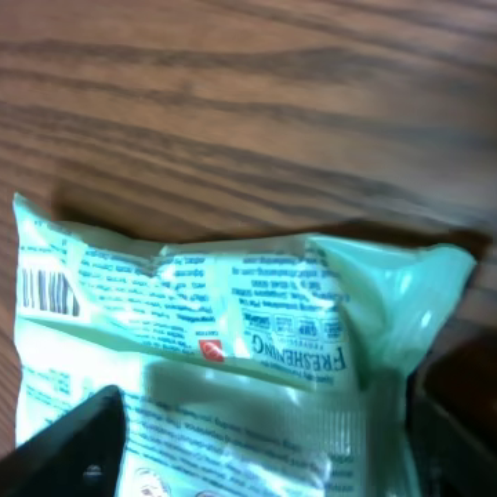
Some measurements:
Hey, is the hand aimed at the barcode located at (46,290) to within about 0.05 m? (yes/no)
no
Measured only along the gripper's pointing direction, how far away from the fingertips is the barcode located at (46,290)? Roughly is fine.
approximately 4 cm
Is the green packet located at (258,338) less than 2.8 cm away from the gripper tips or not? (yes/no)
yes
